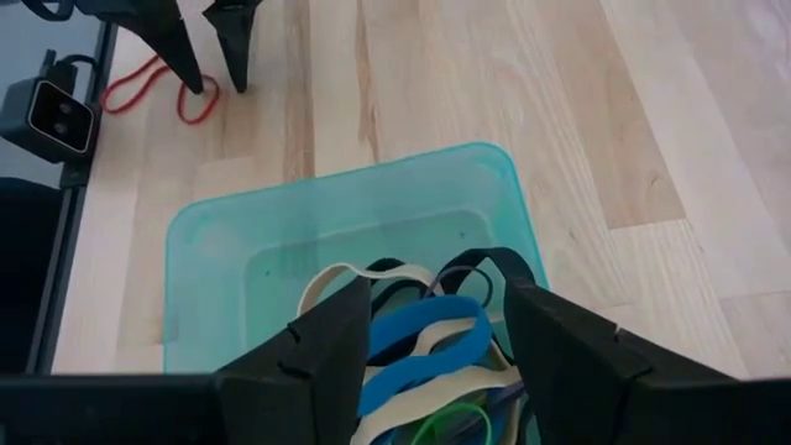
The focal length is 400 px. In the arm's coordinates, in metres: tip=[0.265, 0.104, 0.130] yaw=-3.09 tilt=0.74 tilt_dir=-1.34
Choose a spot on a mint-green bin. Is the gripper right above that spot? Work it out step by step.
Mint-green bin: at (413, 209)
Where the gripper would land: (450, 332)
Gap right in the image: about -0.023 m
Gap up in the image: about 0.084 m
Image right, in the arm's axes = (cos(yaw), sin(yaw)) = (cos(-3.09), sin(-3.09)) = (-0.999, -0.052)
Image up, in the arm's axes = (-sin(yaw), cos(yaw)) = (0.052, -0.999)
Move = gap right * image right + gap up * image up = -0.023 * (-0.999, -0.052) + 0.084 * (0.052, -0.999) = (0.027, -0.083) m
Target = tip + move = (0.265, 0.104) + (0.027, -0.083) = (0.292, 0.021) m
Length of the move = sqrt(0.027^2 + (-0.083)^2) = 0.087 m
Lined up (within 0.02 m)? 0.087 >= 0.02, so no
